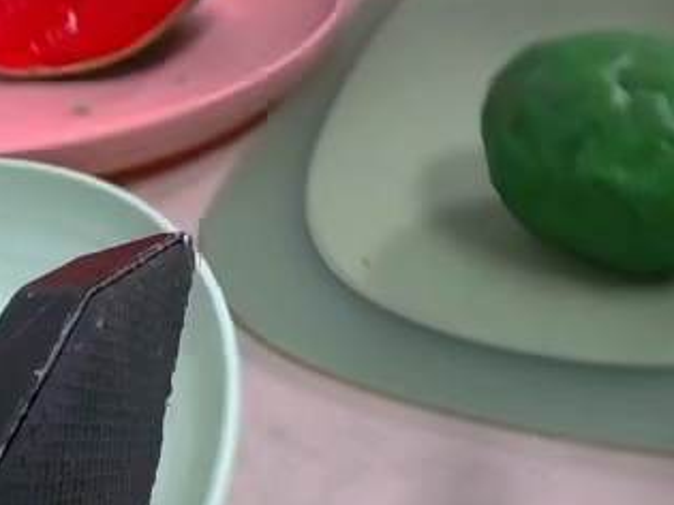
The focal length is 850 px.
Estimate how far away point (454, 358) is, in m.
0.18
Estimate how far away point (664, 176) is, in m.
0.17
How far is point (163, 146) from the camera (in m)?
0.24
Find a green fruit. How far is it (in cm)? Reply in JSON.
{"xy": [630, 142], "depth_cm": 17.2}
